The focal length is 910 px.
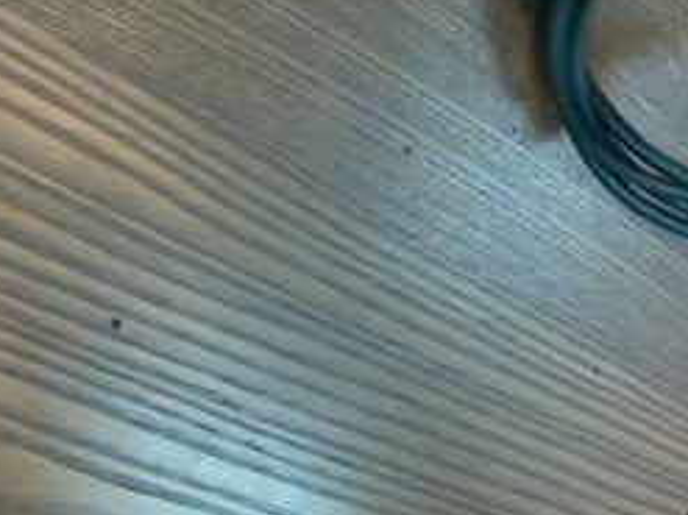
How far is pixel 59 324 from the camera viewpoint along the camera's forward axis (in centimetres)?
25.8

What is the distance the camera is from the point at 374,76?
0.259m

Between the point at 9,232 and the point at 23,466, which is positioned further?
the point at 23,466

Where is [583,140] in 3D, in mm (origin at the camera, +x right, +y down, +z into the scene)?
(75, -37, 295)

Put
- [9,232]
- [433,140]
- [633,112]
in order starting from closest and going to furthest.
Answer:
1. [9,232]
2. [433,140]
3. [633,112]

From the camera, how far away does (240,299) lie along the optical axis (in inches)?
10.95

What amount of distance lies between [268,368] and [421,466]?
8.5cm

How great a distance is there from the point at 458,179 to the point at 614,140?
5.4 cm

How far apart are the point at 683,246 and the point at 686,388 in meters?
0.072

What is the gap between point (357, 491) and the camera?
1.116 feet

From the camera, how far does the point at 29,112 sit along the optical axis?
0.225 meters

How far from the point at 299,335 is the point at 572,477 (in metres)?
0.155

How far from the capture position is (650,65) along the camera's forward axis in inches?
11.60

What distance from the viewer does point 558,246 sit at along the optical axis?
0.318 meters

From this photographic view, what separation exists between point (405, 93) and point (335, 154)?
27 mm

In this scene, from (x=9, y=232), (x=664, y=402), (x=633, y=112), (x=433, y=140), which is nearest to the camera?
(x=9, y=232)

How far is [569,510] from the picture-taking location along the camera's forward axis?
0.394 m

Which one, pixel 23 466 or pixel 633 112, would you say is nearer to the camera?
pixel 23 466

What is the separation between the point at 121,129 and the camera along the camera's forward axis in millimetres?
237

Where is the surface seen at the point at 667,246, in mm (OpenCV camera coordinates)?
(115, -4, 338)

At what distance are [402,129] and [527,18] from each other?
4.8 cm

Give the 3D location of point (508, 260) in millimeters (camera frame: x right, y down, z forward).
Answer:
(54, 1, 312)
